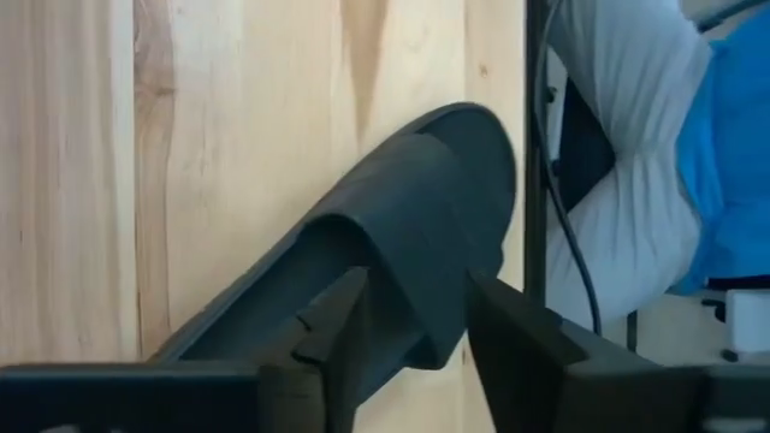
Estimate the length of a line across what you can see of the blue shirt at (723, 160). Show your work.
Physical size: about 33.7 cm
Edges: (723, 41), (723, 277)
Apparent size = 277 - 41 = 236 px
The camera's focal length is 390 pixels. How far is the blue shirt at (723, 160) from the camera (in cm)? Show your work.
Depth = focal length * physical size / apparent size = 390 * 33.7 / 236 = 55.7 cm
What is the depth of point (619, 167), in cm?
62.6
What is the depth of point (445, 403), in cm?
24.6
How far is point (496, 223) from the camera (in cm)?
22.1
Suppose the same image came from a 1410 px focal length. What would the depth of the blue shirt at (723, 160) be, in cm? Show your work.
Depth = focal length * physical size / apparent size = 1410 * 33.7 / 236 = 201.3 cm
